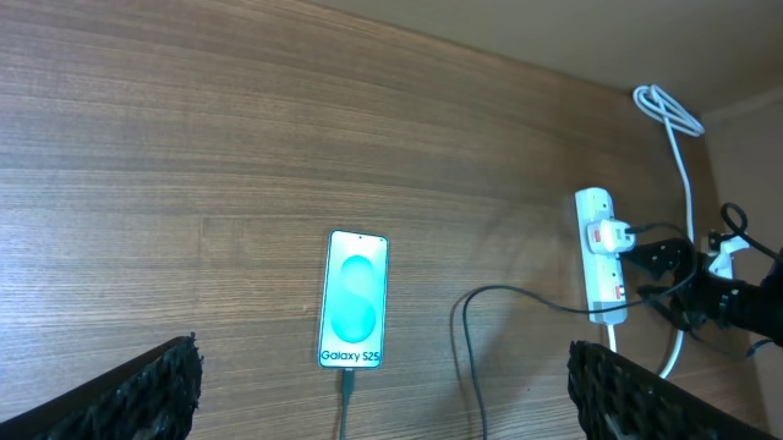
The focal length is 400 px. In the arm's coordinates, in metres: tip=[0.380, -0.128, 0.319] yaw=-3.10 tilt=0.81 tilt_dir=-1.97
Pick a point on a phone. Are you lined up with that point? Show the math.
Phone: pixel (357, 256)
Spot straight below the gripper: (252, 333)
Gap right in the picture ≈ 0.106 m
Gap up in the picture ≈ 0.084 m
Picture right, in the arm's axes = (cos(yaw), sin(yaw)) = (cos(-3.10), sin(-3.10)) = (-0.999, -0.042)
Picture up, in the arm's axes = (-sin(yaw), cos(yaw)) = (0.042, -0.999)
Move = gap right × picture right + gap up × picture up = 0.106 × (-0.999, -0.042) + 0.084 × (0.042, -0.999) = (-0.102, -0.088) m
Target = tip + move = (0.380, -0.128) + (-0.102, -0.088) = (0.278, -0.216) m
Length of the move = √((-0.102)² + (-0.088)²) = 0.135 m
Lined up (within 0.02 m)? 0.135 ≥ 0.02, so no
